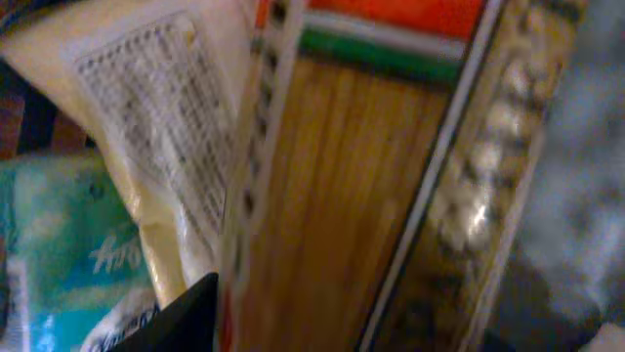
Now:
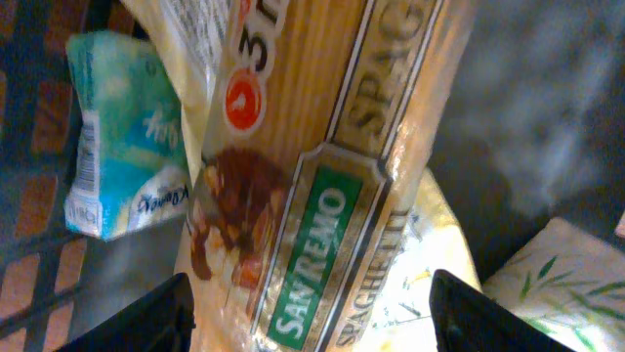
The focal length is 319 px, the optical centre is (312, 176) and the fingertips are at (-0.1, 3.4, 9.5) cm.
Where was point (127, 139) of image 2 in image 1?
[66, 282]
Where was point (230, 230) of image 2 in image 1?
out of view
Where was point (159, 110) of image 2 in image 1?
[111, 236]
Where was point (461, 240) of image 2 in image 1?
out of view
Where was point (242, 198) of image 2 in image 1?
out of view
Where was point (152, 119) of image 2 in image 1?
[102, 249]
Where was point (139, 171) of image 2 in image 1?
[86, 314]
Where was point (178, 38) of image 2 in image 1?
[123, 154]
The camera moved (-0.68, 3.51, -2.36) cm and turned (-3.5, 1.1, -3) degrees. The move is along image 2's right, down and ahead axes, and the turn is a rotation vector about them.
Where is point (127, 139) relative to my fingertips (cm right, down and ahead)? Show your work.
Match in image 1: (66, 282)
Lens distortion: small
Without the rotation = (66, 282) rotated by (3.5, -1.1, 3) degrees = (56, 249)
Shift in y = 249 - 139 = 110 px
Pixels from centre = 249 - 176 = 73 px
Depth = (focal length * move down - pixels from centre * move ahead) / shift = (319 * 3.51 - 73 * (-2.36)) / 110 = (1119.69 - (-172.28)) / 110 = 1291.97 / 110 = 11.7 cm
Right of the camera = (x - centre x) * depth / focal length = (127 - 312) * 11.7 / 319 = -6.8 cm
Down from the camera = (y - centre y) * depth / focal length = (139 - 176) * 11.7 / 319 = -1.4 cm
From the fingertips = (right, down, depth) - fingertips = (-6.8, -1.4, 11.7) - (-0.1, 3.4, 9.5) = (-6.7, -4.8, 2.2) cm
Between the fingers? no
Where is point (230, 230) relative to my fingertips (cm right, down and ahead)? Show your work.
Match in image 1: out of view, so can't triangulate
Estimated depth ≈ 10.2 cm
Right of the camera = (x - centre x) * depth / focal length = (230 - 312) * 10.2 / 319 = -2.6 cm
Down from the camera = (y - centre y) * depth / focal length = (230 - 176) * 10.2 / 319 = 1.7 cm
From the fingertips = (right, down, depth) - fingertips = (-2.6, 1.7, 10.2) - (-0.1, 3.4, 9.5) = (-2.5, -1.7, 0.7) cm
Between the fingers? maybe
